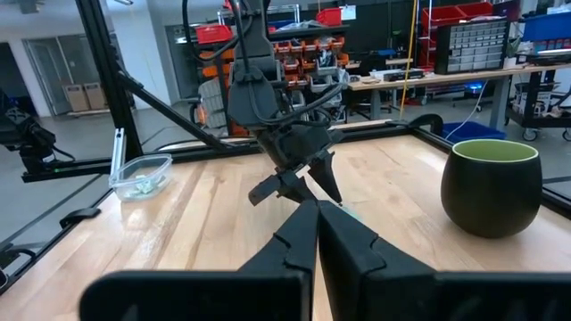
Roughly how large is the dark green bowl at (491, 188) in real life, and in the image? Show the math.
True size ≈ 12.3 cm
Edge pixels: (486, 237), (495, 140)
Size in pixels = √((495 - 486)² + (237 - 140)²) = 97 px
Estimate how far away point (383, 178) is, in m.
0.543
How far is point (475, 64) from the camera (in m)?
2.213
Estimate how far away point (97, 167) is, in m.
0.712
